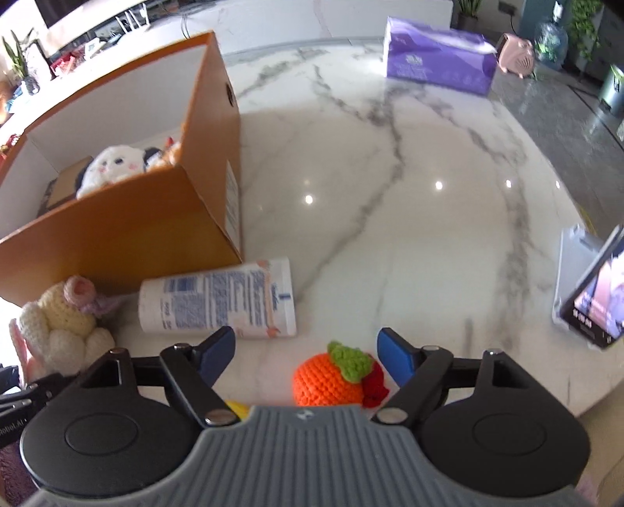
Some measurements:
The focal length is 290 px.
[INFO] distance from camera to the spot at pixel 417,276: 208 mm.
[INFO] est. distance the spot at pixel 548,296 to the spot at pixel 75,323: 377 mm.
[INFO] range to the spot at pixel 105,130: 276 mm.
[INFO] lens-to-spot at pixel 464,161 distance: 257 mm.
[INFO] the spot at pixel 150,91 depth estimate: 252 mm.
